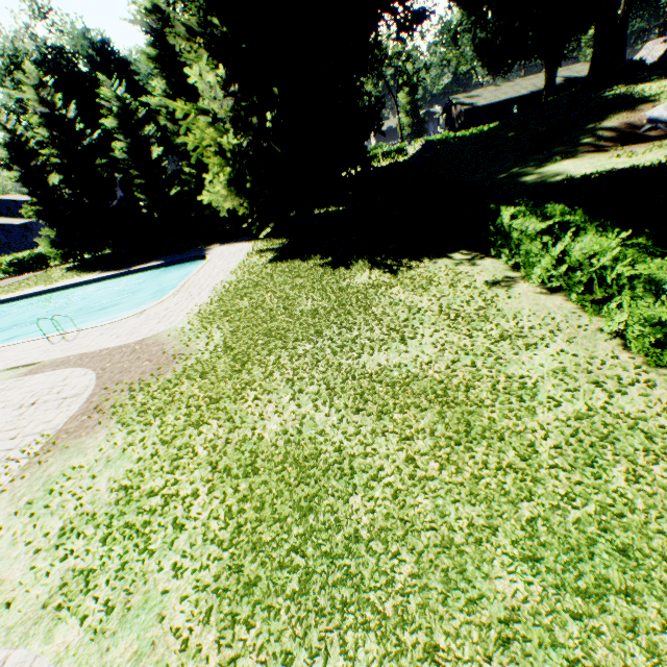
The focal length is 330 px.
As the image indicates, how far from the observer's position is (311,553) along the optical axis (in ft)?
14.1

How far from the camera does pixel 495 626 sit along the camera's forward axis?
3.38 m

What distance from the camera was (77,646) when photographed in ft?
13.3

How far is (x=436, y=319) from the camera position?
873 cm

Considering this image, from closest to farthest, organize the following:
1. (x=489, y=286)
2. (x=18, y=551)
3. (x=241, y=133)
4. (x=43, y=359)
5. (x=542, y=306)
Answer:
1. (x=18, y=551)
2. (x=542, y=306)
3. (x=489, y=286)
4. (x=43, y=359)
5. (x=241, y=133)

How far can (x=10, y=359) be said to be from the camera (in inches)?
522

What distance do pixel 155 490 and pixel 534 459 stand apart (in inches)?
243

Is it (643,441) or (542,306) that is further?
(542,306)

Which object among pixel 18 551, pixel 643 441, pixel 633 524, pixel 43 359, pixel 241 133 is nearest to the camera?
pixel 633 524

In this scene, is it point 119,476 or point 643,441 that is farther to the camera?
point 119,476

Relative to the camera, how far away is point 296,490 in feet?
17.2

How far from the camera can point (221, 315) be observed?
12211 millimetres

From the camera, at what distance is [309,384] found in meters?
7.46

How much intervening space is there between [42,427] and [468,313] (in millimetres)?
11188

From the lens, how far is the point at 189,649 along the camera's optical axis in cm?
375

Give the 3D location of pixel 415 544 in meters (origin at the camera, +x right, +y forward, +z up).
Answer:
(1.02, 4.17, -2.64)

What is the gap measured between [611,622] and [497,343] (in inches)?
191

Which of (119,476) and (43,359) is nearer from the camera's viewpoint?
(119,476)

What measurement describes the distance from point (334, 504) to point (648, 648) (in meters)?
3.41

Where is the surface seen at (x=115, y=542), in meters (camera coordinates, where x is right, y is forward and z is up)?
(-3.34, 5.10, -3.20)

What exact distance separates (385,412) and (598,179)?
16.2 metres

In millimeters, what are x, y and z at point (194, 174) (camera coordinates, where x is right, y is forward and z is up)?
(-11212, 26875, 12808)

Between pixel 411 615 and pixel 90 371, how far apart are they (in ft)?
37.0
